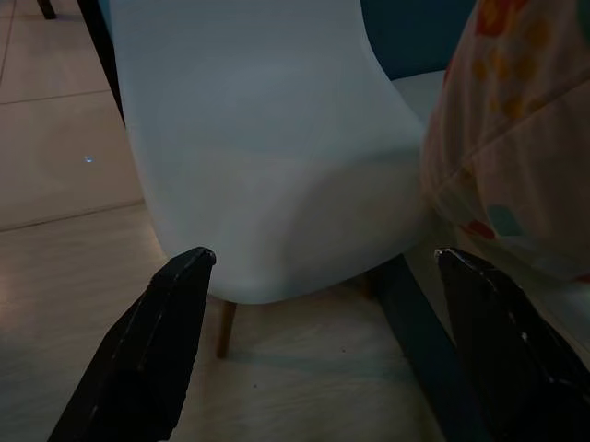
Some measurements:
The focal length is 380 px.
[INFO] closer to camera (the spot at (307, 383) vs the chair seat @ (267, 183)): the chair seat @ (267, 183)
[INFO] camera range to the spot at (418, 378): 31.9 inches
[INFO] deeper object, the spot at (10, 212) vs the spot at (160, 206): the spot at (10, 212)
[INFO] the spot at (234, 282) depth estimate: 17.6 inches
[INFO] distance camera to the spot at (290, 406): 30.8 inches
[INFO] distance camera to the spot at (308, 362): 32.3 inches
